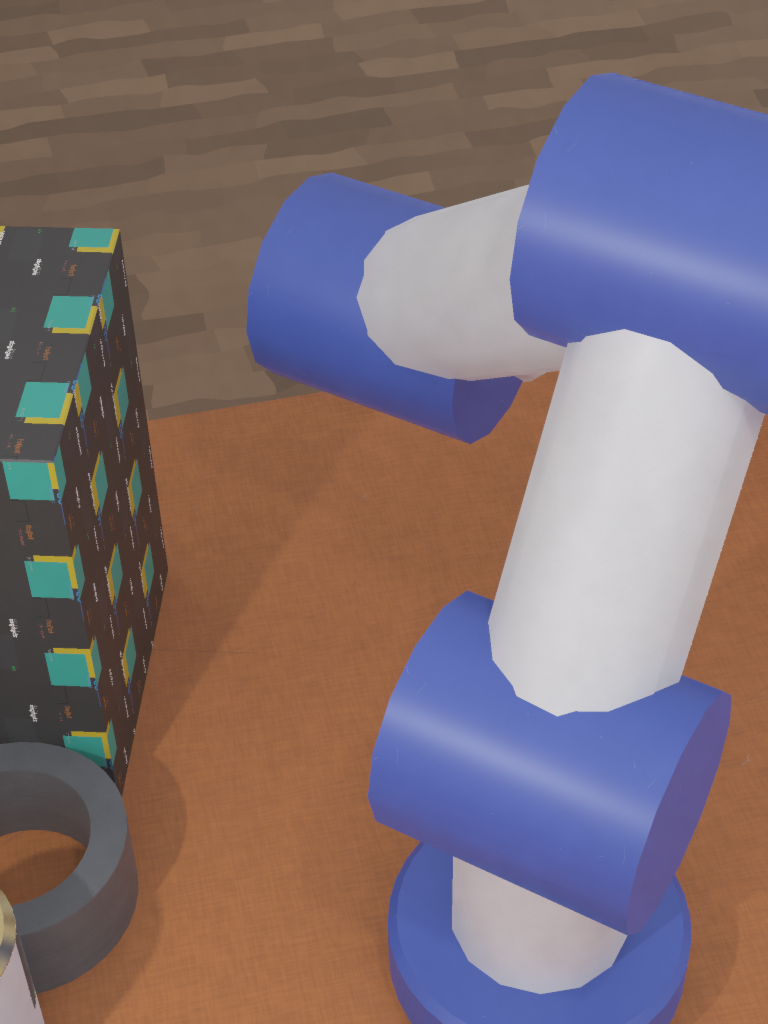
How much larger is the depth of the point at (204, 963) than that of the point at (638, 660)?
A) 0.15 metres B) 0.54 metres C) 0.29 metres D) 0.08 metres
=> A
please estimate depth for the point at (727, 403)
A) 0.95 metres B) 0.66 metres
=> B
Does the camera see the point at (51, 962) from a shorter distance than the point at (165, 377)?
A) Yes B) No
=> A
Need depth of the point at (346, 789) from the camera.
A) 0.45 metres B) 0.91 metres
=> B
